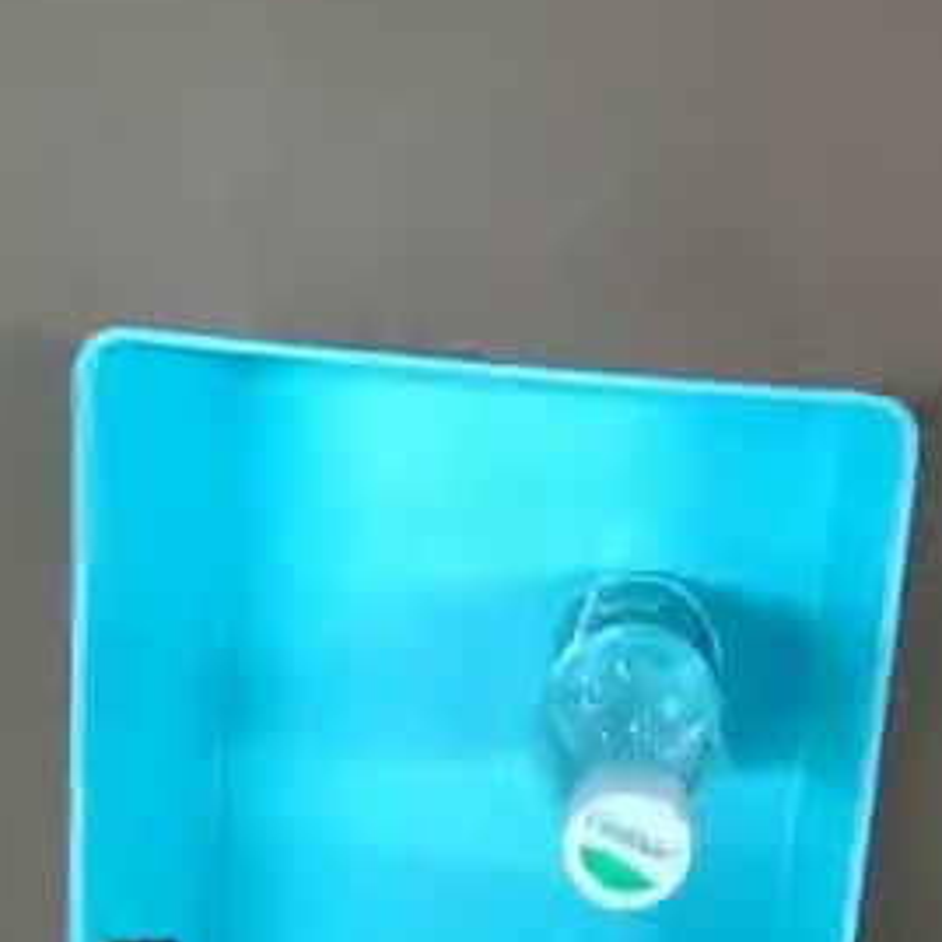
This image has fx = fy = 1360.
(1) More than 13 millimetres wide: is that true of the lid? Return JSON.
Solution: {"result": true}
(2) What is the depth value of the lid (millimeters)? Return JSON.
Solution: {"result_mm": 322}
